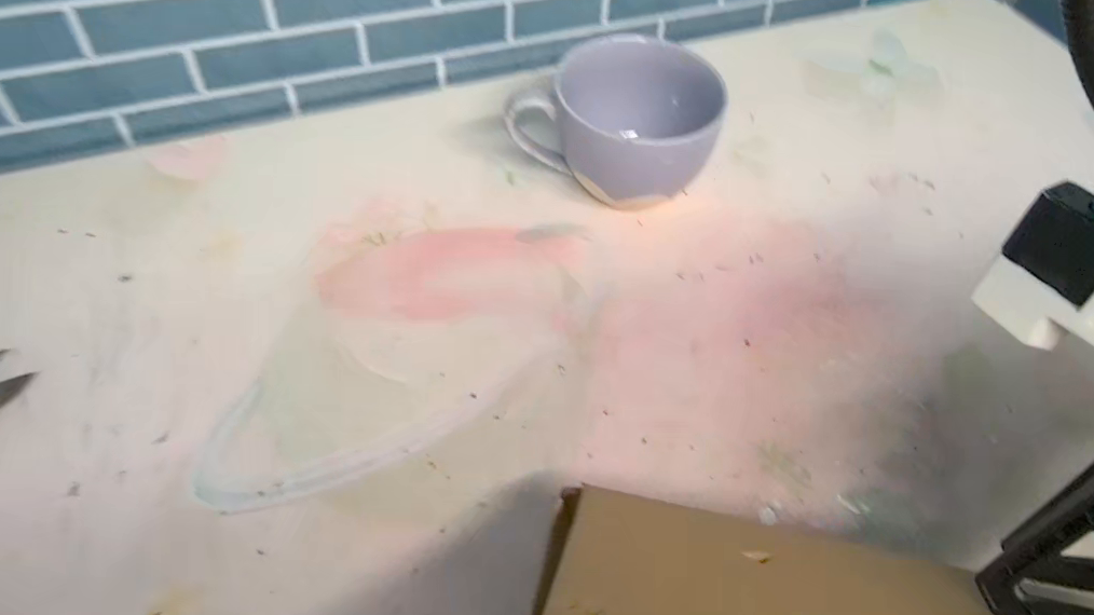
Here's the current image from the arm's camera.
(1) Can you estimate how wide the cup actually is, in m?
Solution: I'd estimate 0.122 m.
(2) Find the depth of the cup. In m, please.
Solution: Its depth is about 0.542 m.
